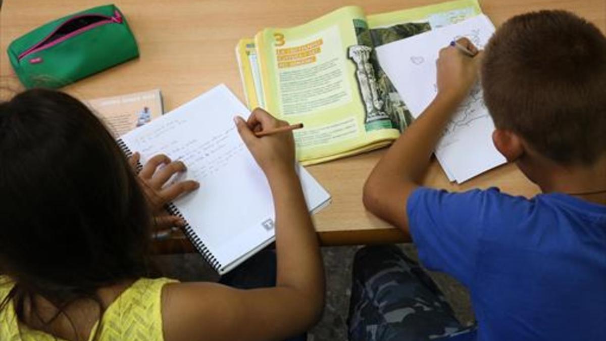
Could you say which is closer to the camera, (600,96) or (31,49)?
(600,96)

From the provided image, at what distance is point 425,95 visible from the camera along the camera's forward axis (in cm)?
101

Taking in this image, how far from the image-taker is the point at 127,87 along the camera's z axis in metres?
1.04

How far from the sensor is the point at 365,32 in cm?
105

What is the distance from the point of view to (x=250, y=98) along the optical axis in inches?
40.1

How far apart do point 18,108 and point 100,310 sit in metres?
0.26

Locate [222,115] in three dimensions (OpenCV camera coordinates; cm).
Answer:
(-12, -8, 100)

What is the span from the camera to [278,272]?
902mm

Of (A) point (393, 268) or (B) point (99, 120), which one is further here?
(A) point (393, 268)

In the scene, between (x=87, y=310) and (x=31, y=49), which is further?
(x=31, y=49)

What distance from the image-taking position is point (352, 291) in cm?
115

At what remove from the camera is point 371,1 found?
1.12 metres

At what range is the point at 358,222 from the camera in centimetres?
90

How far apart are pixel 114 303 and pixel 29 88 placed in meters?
0.34

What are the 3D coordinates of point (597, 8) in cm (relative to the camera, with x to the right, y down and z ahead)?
(49, -27, 110)

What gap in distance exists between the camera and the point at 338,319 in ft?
5.09

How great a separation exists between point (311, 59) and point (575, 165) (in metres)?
0.44

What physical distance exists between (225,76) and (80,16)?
0.83 ft

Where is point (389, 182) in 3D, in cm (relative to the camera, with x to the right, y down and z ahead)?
(12, 2, 90)

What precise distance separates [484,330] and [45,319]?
0.55 m

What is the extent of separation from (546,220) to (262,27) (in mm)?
578
